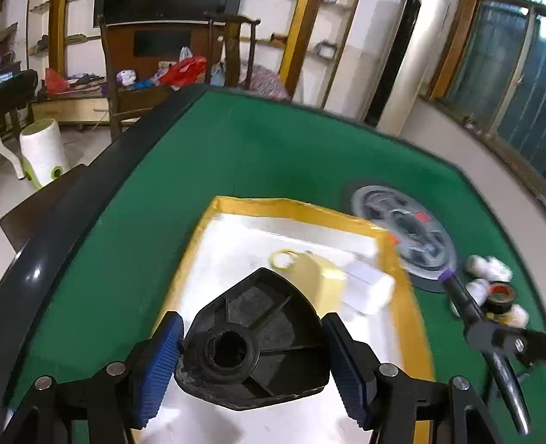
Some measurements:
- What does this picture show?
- A black gripper is over a white tray with a yellow rim, which sits on a green tabletop with a few small items on it.
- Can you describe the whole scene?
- A green table with a dark edge fills most of the view, and on it is a yellow-rimmed white tray holding a few pale objects, with a black gripper in front. To the right of the tray are a grey round object and a cluster of small items. Chairs and some clutter stand in the room behind the table.
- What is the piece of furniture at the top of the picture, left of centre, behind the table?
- It is a dark wooden chair.
- How far off is point x=337, y=25 from whoever took this picture in inches? Tell me briefly.
- By my estimate, point x=337, y=25 is 66.2 inches from the camera.
